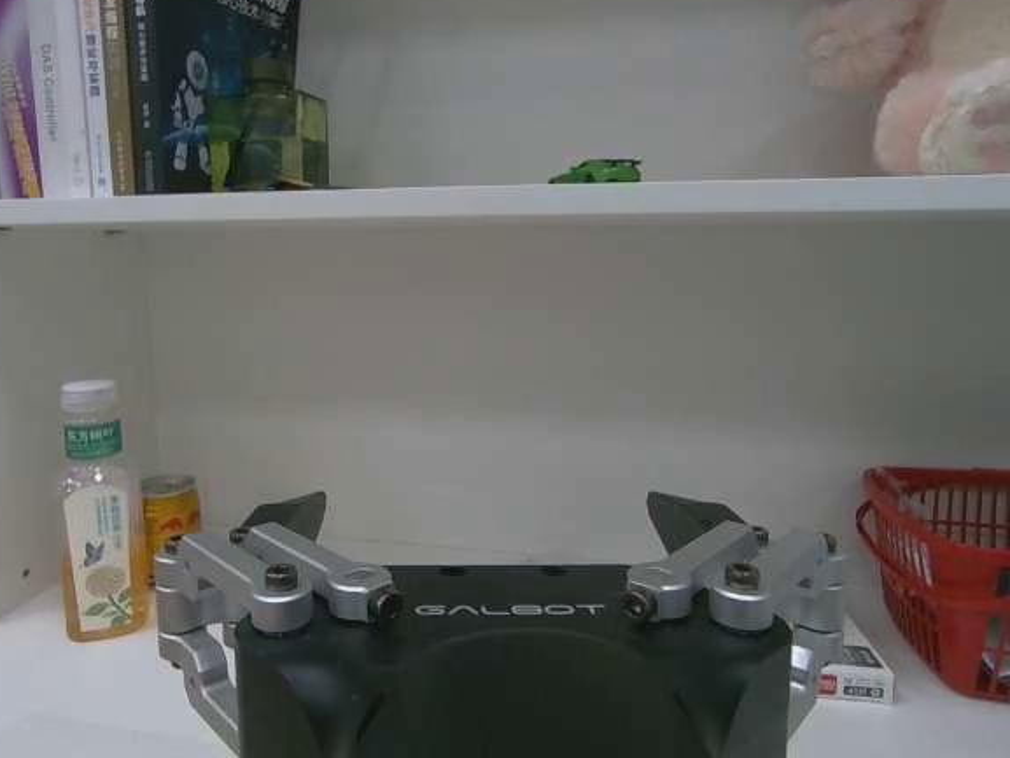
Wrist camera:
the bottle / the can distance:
9.2 cm
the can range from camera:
61.6 cm
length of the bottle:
20.6 cm
